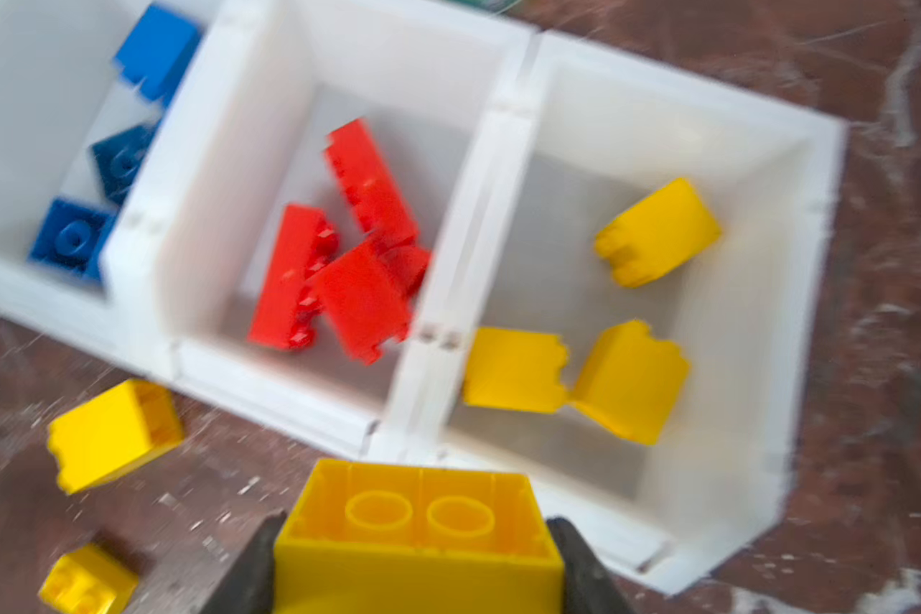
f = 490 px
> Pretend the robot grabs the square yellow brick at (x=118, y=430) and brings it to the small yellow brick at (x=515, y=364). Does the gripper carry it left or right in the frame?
right
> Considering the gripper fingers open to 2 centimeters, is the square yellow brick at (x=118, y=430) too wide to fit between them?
yep
